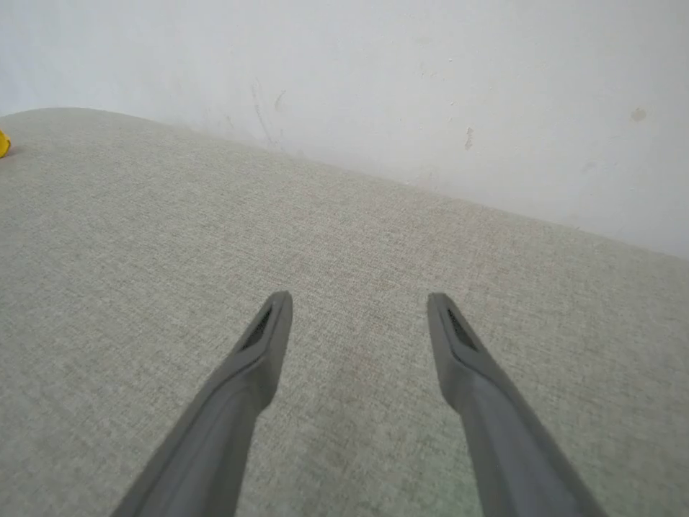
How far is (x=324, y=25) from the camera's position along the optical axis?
1.141 ft

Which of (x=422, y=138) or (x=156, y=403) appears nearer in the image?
(x=156, y=403)

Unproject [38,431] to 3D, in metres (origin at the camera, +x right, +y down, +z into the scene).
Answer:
(-0.105, 0.060, 0.123)

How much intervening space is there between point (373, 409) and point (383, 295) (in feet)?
0.192

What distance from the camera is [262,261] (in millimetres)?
194

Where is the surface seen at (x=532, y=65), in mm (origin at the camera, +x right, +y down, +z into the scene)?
(146, -151, 269)

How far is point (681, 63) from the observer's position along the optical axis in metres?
0.218

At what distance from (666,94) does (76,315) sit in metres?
0.380

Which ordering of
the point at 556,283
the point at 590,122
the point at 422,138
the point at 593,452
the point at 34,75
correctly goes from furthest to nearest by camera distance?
the point at 34,75, the point at 422,138, the point at 590,122, the point at 556,283, the point at 593,452

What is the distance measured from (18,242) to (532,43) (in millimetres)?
373

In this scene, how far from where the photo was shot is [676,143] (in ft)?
0.801

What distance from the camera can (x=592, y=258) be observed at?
0.642 ft

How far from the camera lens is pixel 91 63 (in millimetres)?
618

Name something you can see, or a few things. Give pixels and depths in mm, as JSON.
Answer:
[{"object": "white wall", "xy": [478, 93], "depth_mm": 304}]

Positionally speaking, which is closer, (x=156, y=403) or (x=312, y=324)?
(x=156, y=403)

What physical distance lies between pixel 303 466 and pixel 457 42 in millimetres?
321

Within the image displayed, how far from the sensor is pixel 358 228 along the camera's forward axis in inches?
8.68

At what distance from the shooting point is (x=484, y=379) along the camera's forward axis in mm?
75
